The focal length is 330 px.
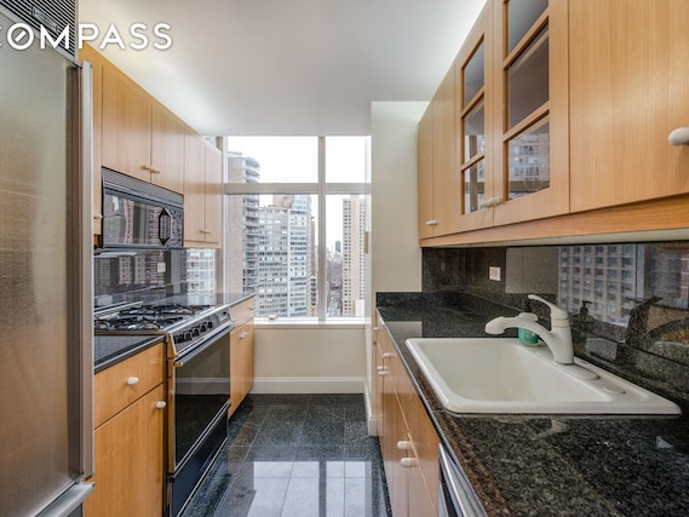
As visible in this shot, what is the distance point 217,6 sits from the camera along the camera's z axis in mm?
1450

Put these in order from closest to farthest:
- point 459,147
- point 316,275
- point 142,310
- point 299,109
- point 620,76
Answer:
point 620,76 → point 459,147 → point 142,310 → point 299,109 → point 316,275

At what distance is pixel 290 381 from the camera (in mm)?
3067

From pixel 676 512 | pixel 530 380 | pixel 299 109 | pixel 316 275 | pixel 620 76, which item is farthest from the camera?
pixel 316 275

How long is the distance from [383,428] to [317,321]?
154cm

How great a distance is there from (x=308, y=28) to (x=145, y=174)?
1.18 m

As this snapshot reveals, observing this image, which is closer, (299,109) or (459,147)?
(459,147)

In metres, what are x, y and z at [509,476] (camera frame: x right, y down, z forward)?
(0.27, 0.35, 0.53)

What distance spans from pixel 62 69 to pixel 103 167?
2.69ft

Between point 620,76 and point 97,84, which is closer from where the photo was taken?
point 620,76

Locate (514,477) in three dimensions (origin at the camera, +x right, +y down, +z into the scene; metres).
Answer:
(0.27, 0.35, 0.53)

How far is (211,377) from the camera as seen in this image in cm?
196

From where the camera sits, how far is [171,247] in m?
2.13

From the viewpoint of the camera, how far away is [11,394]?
685mm

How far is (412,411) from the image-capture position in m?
1.05

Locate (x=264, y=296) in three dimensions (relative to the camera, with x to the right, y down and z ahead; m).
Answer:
(-0.82, 0.39, 3.35)

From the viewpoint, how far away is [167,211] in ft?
6.70

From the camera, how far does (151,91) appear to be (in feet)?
7.23

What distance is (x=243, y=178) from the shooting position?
331 centimetres

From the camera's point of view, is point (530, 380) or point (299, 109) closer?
point (530, 380)

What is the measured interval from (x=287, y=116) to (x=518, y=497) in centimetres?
267

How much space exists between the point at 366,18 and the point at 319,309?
2.47 metres

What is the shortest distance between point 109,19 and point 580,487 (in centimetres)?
233
